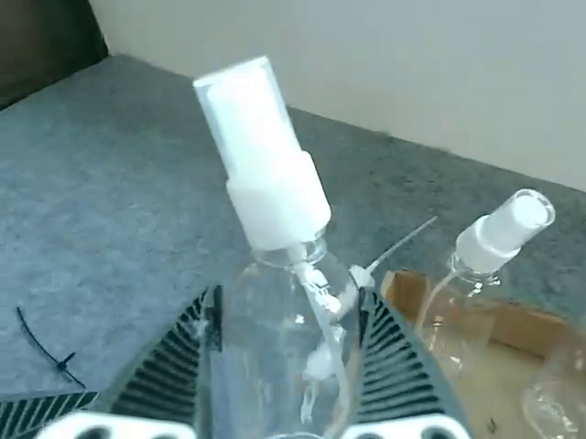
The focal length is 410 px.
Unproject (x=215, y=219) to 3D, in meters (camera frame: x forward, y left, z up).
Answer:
(0.369, 0.078, 0.000)

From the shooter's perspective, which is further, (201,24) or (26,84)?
(26,84)

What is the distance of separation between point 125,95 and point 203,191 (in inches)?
8.98

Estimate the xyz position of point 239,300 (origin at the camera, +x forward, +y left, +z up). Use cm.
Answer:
(11.5, 1.8, -2.3)

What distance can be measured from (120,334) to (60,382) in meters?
0.046

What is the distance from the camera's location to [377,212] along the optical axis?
36.1cm

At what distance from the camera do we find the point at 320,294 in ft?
0.370

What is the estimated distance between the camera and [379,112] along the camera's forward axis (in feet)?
1.406

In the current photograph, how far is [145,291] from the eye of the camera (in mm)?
321

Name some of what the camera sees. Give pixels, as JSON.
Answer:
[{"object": "clear bottle", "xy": [284, 347]}]

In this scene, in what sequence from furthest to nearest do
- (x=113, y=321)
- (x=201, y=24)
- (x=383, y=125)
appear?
(x=201, y=24) > (x=383, y=125) > (x=113, y=321)

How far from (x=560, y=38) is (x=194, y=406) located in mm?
346

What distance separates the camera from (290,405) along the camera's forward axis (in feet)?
0.387

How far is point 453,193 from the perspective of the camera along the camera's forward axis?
37.1 centimetres

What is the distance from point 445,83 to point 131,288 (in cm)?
31.9

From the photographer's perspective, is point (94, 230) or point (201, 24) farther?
point (201, 24)

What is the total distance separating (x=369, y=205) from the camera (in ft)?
1.207

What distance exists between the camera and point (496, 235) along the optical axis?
0.171 meters
